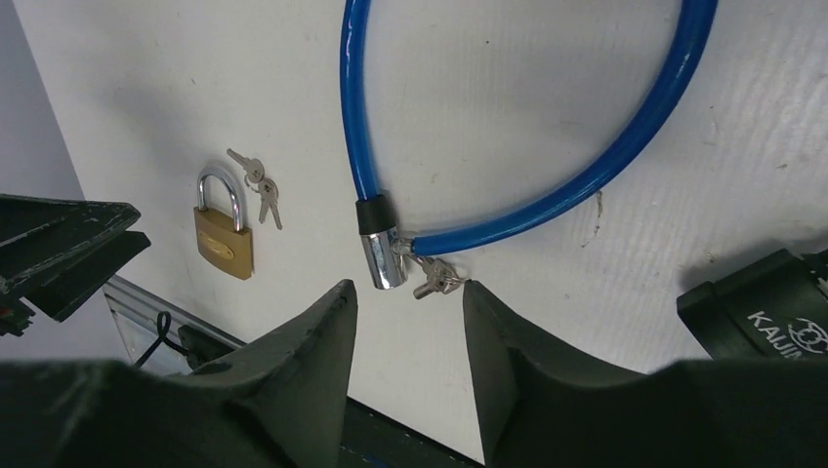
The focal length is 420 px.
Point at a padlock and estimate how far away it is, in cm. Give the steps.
Location: (223, 234)
Endpoints: (217, 167), (227, 273)
Size in the image = sqrt((227 - 217)**2 + (273 - 167)**2) = 106 px
Physical size ~ 10.0 cm
Depth = focal length * physical size / size in the image = 420 * 10.0 / 106 = 39.6 cm
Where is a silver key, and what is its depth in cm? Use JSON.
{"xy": [251, 165], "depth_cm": 34.1}
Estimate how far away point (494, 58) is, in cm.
21.0
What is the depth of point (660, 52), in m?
0.17
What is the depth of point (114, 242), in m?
0.31
